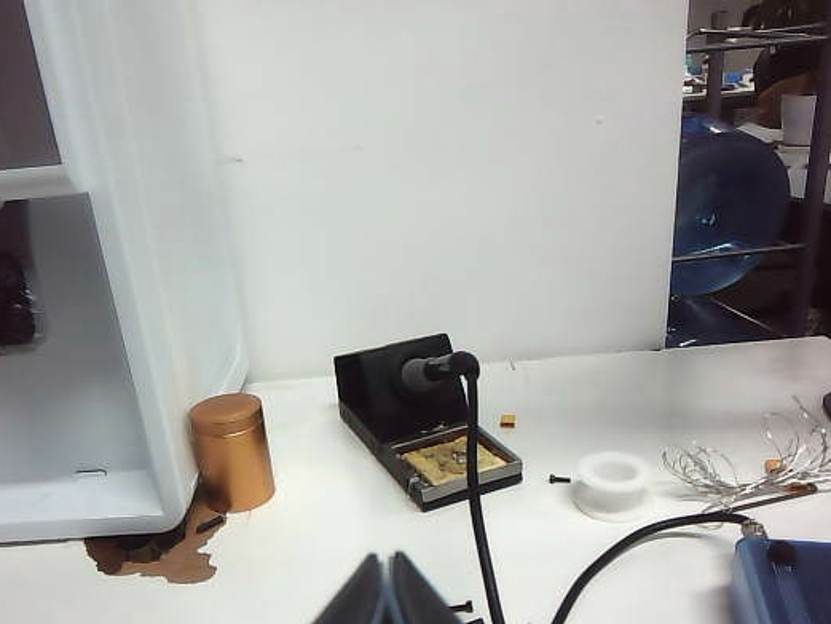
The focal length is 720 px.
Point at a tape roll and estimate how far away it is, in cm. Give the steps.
Position in the image: (610, 487)
Endpoints: (573, 486), (646, 486)
Apparent size = 646 − 573 = 73 px
Real size ≈ 4.2 cm
Distance from the camera = focal length × real size ÷ apparent size = 720 × 4.2 ÷ 73 = 41.4 cm
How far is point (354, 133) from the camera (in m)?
0.595
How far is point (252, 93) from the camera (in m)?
0.580
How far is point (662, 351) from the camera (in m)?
0.654
